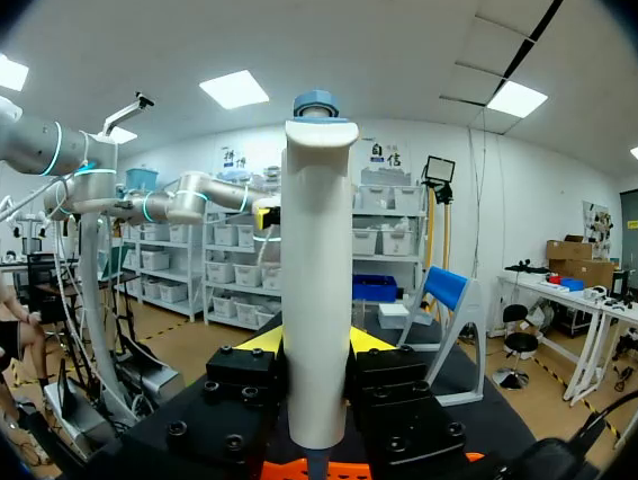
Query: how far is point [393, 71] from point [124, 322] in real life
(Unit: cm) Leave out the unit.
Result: 385.5
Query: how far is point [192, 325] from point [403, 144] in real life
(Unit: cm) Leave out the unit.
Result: 334.3
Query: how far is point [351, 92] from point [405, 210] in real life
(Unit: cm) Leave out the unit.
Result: 136.7
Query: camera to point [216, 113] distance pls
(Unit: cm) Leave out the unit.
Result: 254.7
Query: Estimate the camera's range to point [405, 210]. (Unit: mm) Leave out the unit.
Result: 2116
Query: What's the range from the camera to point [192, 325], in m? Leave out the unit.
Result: 2.418
